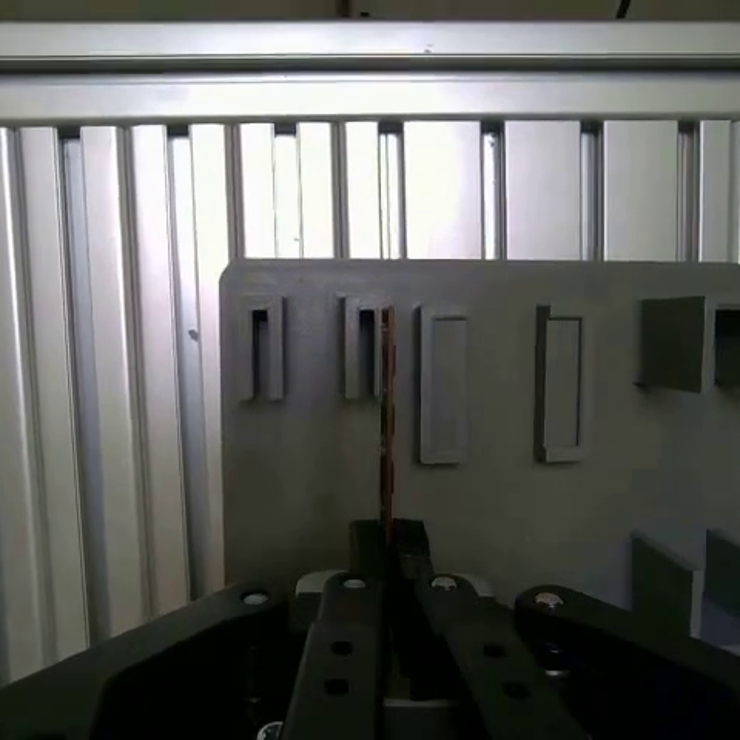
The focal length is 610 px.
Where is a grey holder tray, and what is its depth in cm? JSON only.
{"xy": [549, 440], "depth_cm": 22.7}
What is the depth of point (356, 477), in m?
0.230
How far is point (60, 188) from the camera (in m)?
0.226
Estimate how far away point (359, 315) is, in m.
0.213
